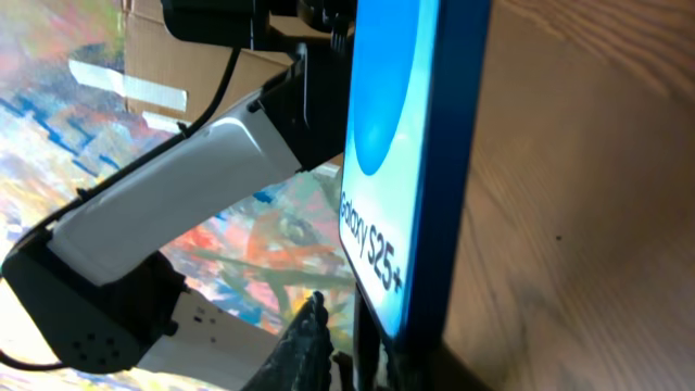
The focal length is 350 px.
The point at (180, 167) — depth? -> 235 mm
distance camera the point at (41, 127) -> 841 mm
please estimate depth for the point at (187, 337) -> 299 mm
Of the two, the point at (171, 88) and the point at (329, 322), which is closest to the camera? -> the point at (171, 88)
Find the real distance, not the image one, between the point at (180, 167) and the point at (72, 203). -> 93 mm
What's the distance from my viewpoint to the point at (471, 181)? -> 509 mm
the camera and the point at (72, 203) less than 100 mm apart? -> no
